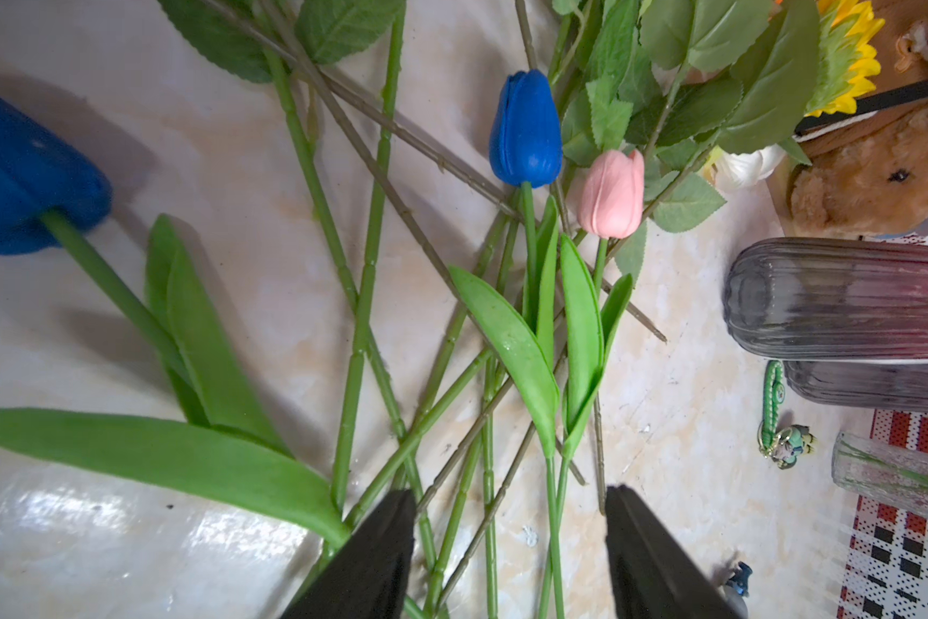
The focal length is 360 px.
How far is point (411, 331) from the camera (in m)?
0.17
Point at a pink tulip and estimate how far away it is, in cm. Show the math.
Location: (612, 193)
Edges: (582, 191), (643, 195)
Size in pixels = √((643 − 582)² + (195 − 191)²) = 61 px
Real size ≈ 3.2 cm
Distance = focal length × real size / size in pixels = 360 × 3.2 / 61 = 18.9 cm
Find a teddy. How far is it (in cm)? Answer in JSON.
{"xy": [877, 179], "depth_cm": 32.6}
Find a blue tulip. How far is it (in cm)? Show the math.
Location: (526, 148)
Edges: (492, 128), (560, 128)
Size in pixels = 560 − 492 = 68 px
Real size ≈ 2.9 cm
Distance = focal length × real size / size in pixels = 360 × 2.9 / 68 = 15.4 cm
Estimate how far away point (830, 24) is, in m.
0.23
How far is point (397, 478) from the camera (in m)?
0.17
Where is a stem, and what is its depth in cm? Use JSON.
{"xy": [124, 298], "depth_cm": 10.5}
